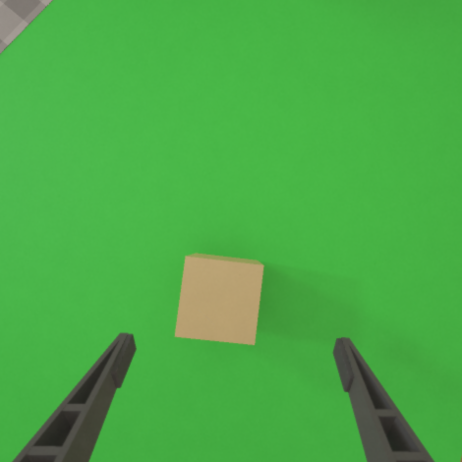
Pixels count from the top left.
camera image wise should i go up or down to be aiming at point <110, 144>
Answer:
Up.
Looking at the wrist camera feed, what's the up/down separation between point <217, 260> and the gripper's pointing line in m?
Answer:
Up by 0.001 m.
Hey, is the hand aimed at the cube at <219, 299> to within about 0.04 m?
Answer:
Yes.
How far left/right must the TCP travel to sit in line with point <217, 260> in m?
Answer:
Left by 0.012 m.
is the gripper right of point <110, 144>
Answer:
Yes.
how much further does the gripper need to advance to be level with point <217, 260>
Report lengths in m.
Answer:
0.053 m.
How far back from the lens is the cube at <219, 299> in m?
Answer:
0.157 m.
